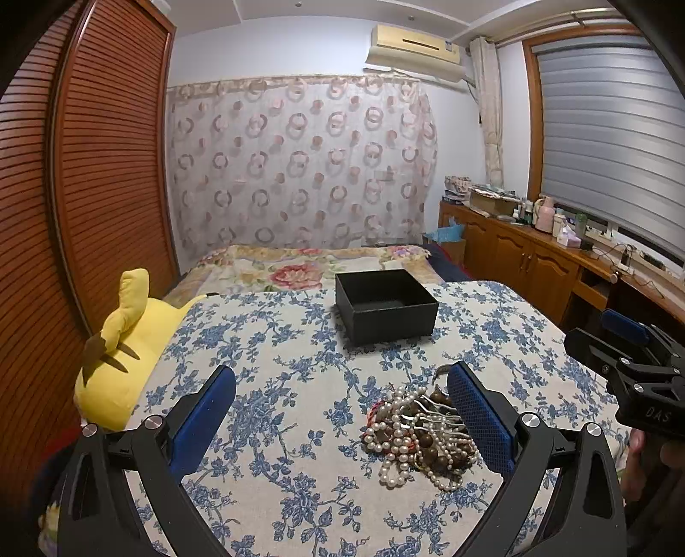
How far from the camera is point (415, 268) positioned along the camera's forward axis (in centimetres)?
133.5

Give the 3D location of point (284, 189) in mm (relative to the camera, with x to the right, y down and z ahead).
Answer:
(-470, -833, 1999)

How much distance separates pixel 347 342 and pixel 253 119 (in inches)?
81.94

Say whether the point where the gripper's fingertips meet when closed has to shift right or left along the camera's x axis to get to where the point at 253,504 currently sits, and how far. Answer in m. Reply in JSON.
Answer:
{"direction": "left", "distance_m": 0.075}

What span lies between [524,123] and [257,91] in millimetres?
2172

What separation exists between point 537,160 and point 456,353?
2.06m

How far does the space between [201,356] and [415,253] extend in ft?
4.63

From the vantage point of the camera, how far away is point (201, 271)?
1.20 m

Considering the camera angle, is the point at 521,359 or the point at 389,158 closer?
the point at 521,359

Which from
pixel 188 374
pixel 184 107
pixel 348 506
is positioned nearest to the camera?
pixel 348 506

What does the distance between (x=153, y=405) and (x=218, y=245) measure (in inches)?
82.85

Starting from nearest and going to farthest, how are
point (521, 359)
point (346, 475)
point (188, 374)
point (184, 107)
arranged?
1. point (346, 475)
2. point (188, 374)
3. point (521, 359)
4. point (184, 107)

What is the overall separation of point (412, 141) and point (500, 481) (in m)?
2.36

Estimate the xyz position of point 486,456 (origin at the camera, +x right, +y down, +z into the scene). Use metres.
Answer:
(0.048, 0.055, 0.065)

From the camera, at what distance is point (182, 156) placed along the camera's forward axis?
1678 mm

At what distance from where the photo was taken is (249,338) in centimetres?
37.0

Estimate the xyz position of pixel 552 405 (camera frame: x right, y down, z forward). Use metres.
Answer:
(0.270, 0.147, 0.233)

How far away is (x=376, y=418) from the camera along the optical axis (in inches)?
9.60

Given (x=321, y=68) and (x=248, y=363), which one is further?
(x=321, y=68)

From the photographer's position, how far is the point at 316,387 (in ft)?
0.96

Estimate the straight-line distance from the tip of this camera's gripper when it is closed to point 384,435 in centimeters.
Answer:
14.4

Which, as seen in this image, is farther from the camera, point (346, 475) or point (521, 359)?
point (521, 359)

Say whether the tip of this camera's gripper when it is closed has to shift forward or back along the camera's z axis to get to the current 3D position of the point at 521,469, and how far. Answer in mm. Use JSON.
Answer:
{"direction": "back", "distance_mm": 88}

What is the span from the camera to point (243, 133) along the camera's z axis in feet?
5.66

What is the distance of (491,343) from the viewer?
14.16 inches

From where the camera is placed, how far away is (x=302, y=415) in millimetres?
255

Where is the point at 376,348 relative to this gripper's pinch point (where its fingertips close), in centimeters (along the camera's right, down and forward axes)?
(4.7, 4.4, 22.8)
